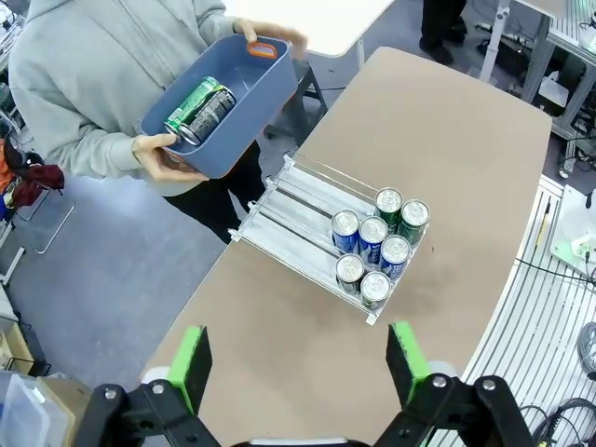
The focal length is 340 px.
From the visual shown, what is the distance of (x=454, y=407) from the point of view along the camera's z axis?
0.086 meters

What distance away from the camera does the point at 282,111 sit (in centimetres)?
204.5

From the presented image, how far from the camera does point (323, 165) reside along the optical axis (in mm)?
815

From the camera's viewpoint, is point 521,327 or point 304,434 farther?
point 521,327

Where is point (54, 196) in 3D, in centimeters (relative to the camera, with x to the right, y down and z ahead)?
(-201.1, -24.2, 222.0)

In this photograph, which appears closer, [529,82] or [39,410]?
[39,410]

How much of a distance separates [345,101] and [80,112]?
2.204 ft

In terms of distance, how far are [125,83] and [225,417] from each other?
27.97 inches

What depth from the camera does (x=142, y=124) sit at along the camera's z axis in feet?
1.803

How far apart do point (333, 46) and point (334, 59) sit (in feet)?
4.409

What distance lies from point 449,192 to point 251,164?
588 millimetres

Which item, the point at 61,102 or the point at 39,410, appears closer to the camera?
the point at 61,102

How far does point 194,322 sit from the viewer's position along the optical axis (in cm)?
71.9

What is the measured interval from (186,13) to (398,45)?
2064 mm

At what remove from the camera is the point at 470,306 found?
626mm

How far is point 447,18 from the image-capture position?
68.60 inches

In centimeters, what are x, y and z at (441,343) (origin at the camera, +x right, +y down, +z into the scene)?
(28.9, 23.9, 61.1)

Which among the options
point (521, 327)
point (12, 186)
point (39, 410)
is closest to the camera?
point (521, 327)

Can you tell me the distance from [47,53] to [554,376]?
1.320 metres

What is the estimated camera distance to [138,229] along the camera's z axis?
1.923 metres

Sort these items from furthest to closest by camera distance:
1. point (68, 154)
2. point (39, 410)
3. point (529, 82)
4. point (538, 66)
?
point (529, 82)
point (538, 66)
point (39, 410)
point (68, 154)

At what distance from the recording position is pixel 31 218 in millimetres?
2194

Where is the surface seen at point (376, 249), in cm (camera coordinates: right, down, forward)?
(13.9, 4.2, 59.3)
